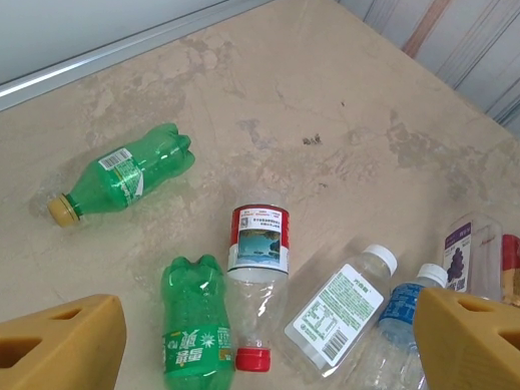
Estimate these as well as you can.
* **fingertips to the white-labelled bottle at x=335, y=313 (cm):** 32.1
